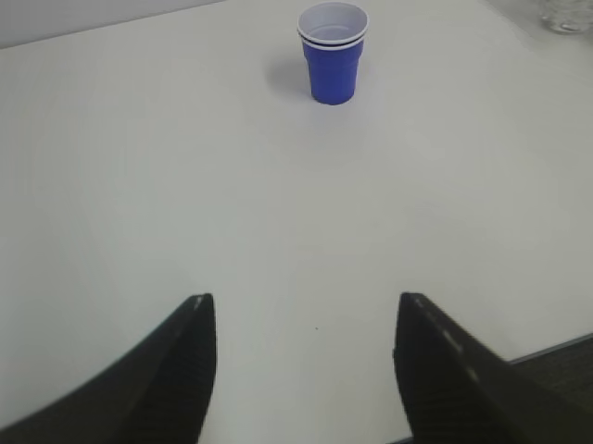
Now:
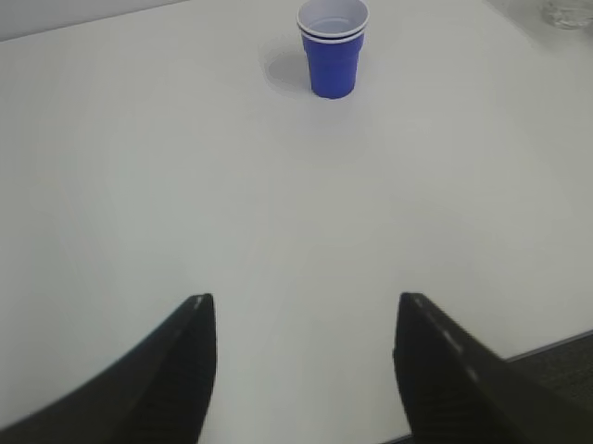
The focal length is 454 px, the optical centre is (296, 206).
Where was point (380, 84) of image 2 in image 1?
[380, 90]
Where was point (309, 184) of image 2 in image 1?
[311, 189]
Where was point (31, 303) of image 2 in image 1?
[36, 309]
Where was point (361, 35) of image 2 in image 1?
[361, 42]
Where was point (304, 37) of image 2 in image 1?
[304, 44]
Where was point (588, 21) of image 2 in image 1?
[588, 26]
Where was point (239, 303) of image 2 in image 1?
[241, 308]
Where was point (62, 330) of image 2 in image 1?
[66, 335]
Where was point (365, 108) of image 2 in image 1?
[365, 113]
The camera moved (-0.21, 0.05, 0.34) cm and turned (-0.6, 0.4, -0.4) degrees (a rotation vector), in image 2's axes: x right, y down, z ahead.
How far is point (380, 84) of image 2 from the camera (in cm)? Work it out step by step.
Same point in image 1: (380, 90)
Lens distortion: small
With the camera's turn undone = (380, 90) rotated by (0.6, -0.4, 0.4) degrees = (378, 86)
Shift in x = 378 - 380 = -2 px, too small to triangulate
Depth by eye ≈ 51.4 cm
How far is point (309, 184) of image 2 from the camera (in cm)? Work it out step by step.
Same point in image 1: (311, 189)
Lens distortion: small
With the camera's turn undone = (311, 189) rotated by (0.6, -0.4, 0.4) degrees = (308, 184)
Shift in x = 308 - 309 = -1 px, too small to triangulate
Depth by eye ≈ 43.8 cm
